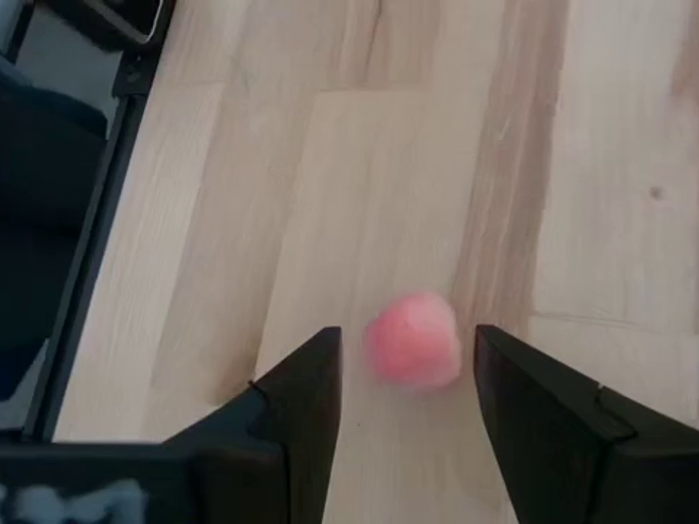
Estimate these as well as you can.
Query: distance camera the pink toy fruit @ (414, 342)
Use cm. Number only.
Result: 14.3
Query: From the jaws, how far left or right is the pink toy fruit @ (414, 342)? Use cm. Number only. Use signs: + is right.
Result: +0.5
